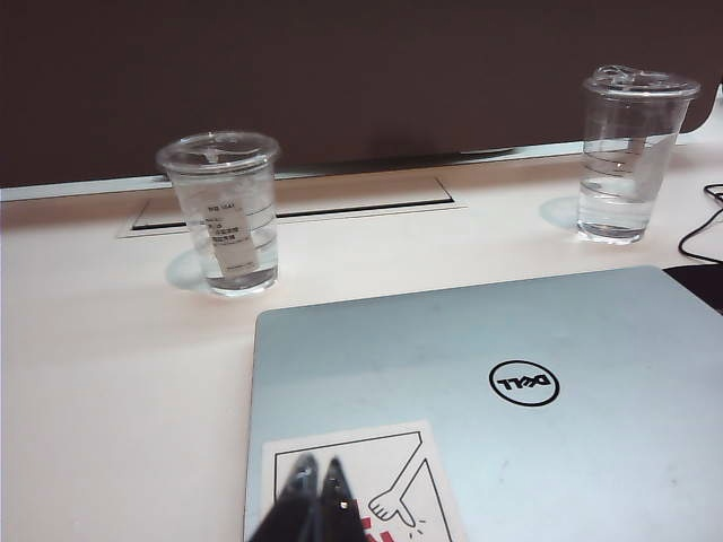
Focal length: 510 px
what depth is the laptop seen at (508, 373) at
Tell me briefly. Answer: Estimated at 320 millimetres.
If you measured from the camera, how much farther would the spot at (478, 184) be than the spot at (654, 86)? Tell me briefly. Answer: Approximately 227 millimetres.
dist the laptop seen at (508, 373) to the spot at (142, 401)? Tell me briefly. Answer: roughly 239 millimetres
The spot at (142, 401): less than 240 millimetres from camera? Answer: No
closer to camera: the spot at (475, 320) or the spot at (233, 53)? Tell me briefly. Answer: The spot at (475, 320) sits closer.
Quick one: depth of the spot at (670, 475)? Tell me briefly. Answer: Somewhere near 252 millimetres.
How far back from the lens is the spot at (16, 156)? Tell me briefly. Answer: Its depth is about 655 millimetres.
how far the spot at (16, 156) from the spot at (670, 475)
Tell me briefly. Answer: About 763 millimetres apart.
